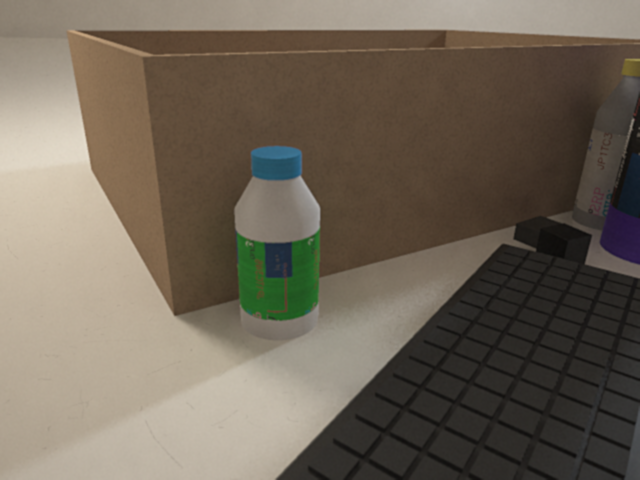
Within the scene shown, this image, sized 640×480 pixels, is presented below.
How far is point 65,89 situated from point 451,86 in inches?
48.45

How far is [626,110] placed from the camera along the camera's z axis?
0.457m

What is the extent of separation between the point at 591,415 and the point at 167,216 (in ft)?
0.862

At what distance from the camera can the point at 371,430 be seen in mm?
233

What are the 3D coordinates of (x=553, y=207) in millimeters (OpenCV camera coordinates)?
(247, -34, 530)

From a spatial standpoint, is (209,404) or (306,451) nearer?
(306,451)

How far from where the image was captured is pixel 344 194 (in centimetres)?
38.4

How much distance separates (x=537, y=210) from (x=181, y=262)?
1.208ft

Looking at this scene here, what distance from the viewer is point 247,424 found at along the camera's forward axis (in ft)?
0.848

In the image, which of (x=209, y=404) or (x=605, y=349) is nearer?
(x=209, y=404)

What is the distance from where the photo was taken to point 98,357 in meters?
0.306

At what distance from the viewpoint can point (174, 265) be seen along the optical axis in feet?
1.097

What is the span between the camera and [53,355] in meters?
0.307

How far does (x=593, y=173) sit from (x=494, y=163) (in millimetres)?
113

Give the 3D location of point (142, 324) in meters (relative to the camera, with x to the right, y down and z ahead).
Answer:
(-0.120, 0.057, 0.339)

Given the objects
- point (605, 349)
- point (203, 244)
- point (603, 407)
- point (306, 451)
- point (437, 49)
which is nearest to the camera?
point (306, 451)

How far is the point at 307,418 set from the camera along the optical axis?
263 mm
